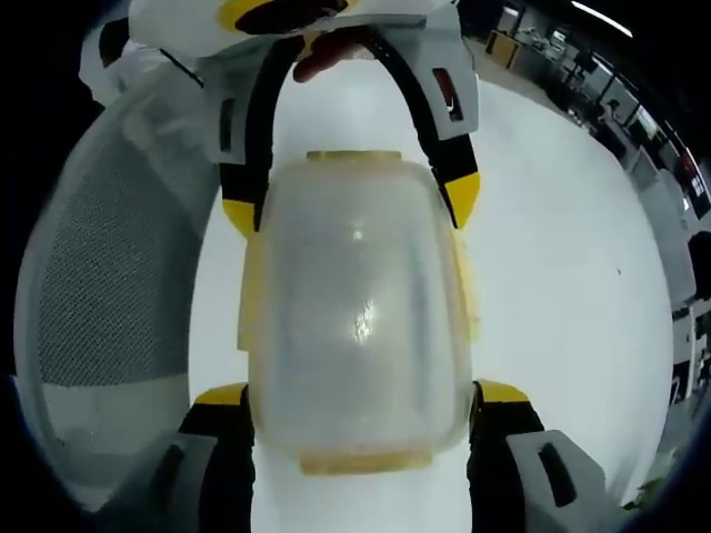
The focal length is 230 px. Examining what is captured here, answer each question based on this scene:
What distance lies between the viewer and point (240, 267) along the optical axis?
18.7 centimetres

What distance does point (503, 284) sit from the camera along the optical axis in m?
0.192

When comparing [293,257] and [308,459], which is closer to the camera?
[308,459]

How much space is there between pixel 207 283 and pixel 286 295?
0.328ft

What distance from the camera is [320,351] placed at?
0.428ft

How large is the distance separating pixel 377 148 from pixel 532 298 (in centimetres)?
23.2

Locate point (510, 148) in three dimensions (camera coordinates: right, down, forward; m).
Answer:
(0.230, -0.192, 0.266)

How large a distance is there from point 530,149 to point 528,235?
0.665ft

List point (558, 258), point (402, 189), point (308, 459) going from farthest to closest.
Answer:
point (558, 258)
point (402, 189)
point (308, 459)

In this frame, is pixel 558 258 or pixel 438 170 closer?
pixel 438 170

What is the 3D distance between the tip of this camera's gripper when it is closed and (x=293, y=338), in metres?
0.053

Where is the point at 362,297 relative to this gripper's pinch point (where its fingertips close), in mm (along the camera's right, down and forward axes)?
(-9, -41, 16)

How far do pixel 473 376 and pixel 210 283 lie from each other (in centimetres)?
24.0

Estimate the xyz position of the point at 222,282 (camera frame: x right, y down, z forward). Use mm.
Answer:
(-119, 7, 182)

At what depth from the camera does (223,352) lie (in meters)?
0.163

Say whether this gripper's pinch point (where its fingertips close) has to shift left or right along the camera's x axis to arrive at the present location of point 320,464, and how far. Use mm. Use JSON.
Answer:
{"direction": "left", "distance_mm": 33}

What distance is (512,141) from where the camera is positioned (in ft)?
0.898

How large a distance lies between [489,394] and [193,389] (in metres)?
0.218

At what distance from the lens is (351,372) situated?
12.7cm

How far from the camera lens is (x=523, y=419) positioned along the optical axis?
0.061 m

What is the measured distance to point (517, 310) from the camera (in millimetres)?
184

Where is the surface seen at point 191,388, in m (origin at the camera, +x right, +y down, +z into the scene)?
(-0.146, 0.100, 0.149)

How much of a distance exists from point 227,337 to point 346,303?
4.31 inches

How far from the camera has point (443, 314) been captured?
0.144m

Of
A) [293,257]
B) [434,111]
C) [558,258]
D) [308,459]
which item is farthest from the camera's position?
[558,258]

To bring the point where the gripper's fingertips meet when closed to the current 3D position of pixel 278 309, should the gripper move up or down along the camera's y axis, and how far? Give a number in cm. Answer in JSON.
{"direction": "up", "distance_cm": 3.4}

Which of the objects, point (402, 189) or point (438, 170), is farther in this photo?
point (402, 189)
